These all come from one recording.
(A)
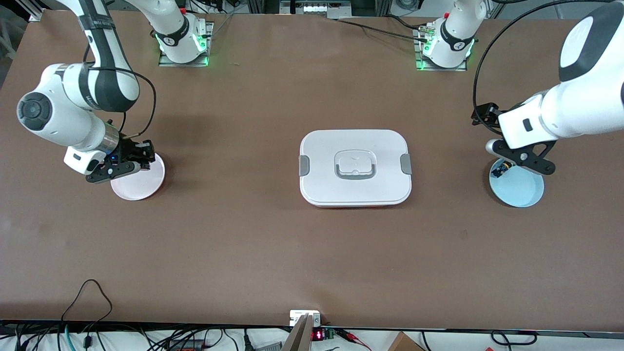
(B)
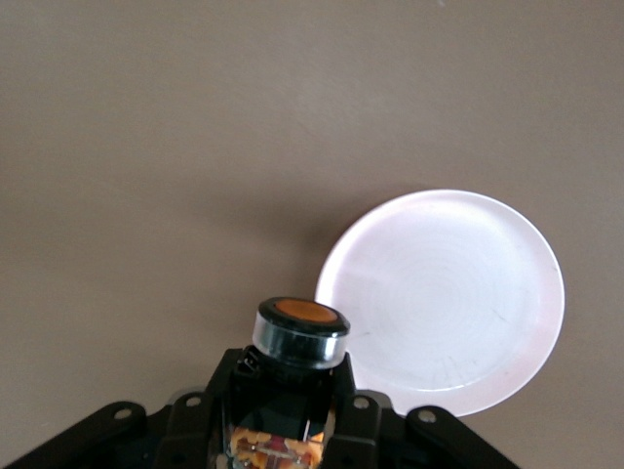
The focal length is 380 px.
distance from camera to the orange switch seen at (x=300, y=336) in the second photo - 5.0 inches.
